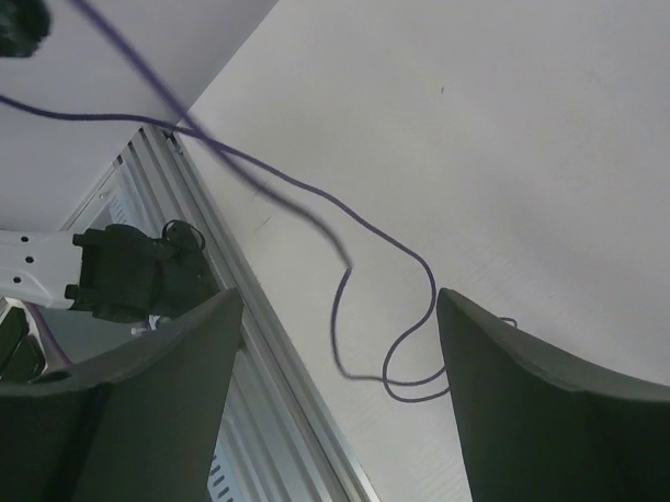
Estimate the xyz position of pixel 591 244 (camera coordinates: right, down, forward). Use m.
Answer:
(0.192, -0.005, 0.315)

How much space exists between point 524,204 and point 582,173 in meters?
0.048

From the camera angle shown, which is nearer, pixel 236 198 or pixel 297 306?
pixel 297 306

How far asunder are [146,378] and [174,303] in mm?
394

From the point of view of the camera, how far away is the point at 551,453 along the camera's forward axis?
0.229ft

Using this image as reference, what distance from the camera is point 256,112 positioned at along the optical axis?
20.80 inches

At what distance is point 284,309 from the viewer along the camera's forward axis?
441 mm

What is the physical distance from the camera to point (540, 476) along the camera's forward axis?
74mm

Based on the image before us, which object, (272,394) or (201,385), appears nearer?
(201,385)

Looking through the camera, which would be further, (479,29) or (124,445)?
(479,29)

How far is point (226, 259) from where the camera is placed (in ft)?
1.639

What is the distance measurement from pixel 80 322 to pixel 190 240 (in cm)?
25.2

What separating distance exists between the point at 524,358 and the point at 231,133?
0.516 m

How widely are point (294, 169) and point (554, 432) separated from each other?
1.417 feet

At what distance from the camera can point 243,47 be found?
22.53 inches

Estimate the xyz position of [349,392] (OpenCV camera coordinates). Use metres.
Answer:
(0.013, 0.127, 0.384)

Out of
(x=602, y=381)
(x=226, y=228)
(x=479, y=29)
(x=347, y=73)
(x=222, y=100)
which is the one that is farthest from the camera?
(x=222, y=100)

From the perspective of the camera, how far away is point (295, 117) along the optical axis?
49.3cm

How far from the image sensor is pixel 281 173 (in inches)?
19.08

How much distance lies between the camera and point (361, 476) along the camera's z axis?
361mm

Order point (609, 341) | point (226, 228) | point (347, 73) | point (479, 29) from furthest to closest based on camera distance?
1. point (226, 228)
2. point (347, 73)
3. point (479, 29)
4. point (609, 341)

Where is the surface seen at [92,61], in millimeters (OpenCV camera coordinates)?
(-326, -254, 575)

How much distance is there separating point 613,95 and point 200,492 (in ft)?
1.262
